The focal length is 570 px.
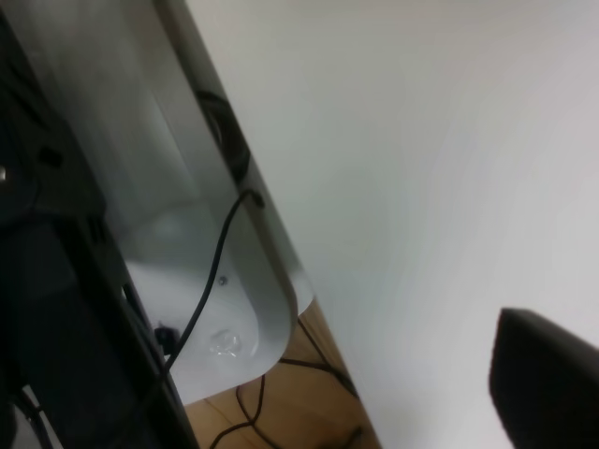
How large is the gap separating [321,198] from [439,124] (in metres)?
0.08

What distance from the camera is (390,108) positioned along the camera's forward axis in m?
0.32

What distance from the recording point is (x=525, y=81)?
30.0 centimetres

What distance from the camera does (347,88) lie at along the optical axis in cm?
31.8

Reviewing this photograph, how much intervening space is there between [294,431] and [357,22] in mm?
1139

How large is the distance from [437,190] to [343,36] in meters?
0.10

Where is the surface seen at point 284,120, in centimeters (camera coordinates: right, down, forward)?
(-1.2, -6.6, 32.8)

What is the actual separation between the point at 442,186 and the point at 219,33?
15.1 centimetres

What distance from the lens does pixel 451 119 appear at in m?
0.31

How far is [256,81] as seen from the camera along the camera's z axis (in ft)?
1.07

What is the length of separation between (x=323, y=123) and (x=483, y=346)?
0.512 ft

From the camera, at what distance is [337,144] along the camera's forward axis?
325 millimetres

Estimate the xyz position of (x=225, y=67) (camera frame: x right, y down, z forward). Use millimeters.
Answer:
(-45, -96, 329)

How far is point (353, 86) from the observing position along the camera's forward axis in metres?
0.32

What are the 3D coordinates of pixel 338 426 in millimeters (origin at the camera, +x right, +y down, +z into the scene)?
(74, 420, 1278)

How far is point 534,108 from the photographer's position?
0.30 metres

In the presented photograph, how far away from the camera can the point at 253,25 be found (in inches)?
12.62

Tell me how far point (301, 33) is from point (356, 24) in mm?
30
